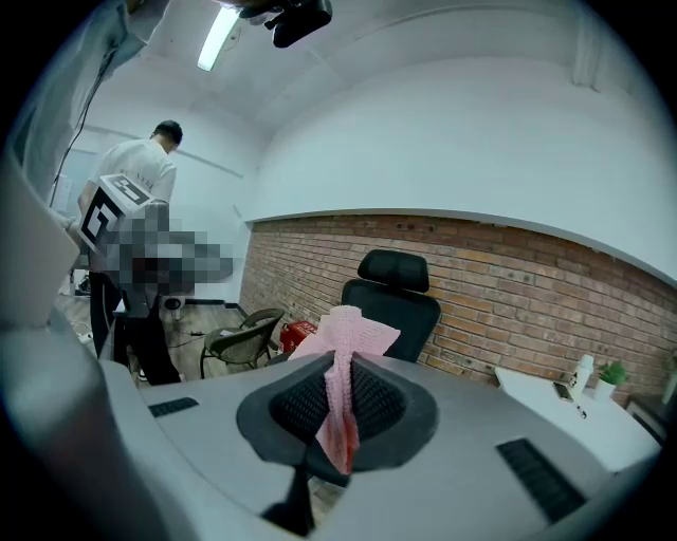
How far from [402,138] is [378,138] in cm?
23.0

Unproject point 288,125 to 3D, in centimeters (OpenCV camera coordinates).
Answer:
(-96.9, -264.3, 233.7)

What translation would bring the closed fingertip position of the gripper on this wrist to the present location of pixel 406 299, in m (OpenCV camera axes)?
(0.392, 0.143, 0.761)

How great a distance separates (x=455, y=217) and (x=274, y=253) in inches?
77.52

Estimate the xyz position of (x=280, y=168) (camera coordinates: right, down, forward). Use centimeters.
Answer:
(-86.5, -142.7, 204.7)

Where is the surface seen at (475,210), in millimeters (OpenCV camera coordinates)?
(722, -293, 673)

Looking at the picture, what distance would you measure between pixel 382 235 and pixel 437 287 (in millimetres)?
528

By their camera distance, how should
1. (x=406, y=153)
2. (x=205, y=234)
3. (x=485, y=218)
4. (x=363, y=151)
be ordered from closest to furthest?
(x=485, y=218) → (x=406, y=153) → (x=363, y=151) → (x=205, y=234)

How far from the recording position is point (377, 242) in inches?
45.53

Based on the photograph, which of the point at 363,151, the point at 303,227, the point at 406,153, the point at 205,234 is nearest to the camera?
the point at 406,153

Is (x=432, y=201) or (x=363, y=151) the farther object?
(x=363, y=151)

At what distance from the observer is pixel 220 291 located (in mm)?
2428

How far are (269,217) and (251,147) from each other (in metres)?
1.869

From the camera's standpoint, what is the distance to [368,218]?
1230 millimetres

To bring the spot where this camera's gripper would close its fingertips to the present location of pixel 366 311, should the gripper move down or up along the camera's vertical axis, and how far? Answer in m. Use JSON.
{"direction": "down", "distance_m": 0.230}

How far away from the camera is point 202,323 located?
68.14 inches

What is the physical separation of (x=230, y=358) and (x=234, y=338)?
0.730ft

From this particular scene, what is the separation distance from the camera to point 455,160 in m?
0.735

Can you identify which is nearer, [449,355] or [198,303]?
[449,355]

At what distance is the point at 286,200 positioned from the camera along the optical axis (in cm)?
177.0

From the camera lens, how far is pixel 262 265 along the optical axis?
2.172 m

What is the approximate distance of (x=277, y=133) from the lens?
253.6cm

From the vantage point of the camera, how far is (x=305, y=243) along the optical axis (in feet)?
5.427

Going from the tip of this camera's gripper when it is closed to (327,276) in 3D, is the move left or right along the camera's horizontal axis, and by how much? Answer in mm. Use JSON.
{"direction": "left", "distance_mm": 103}

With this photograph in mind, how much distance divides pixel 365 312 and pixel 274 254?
1.527 meters

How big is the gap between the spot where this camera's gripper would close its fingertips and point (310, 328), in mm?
1327

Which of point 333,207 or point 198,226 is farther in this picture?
point 198,226
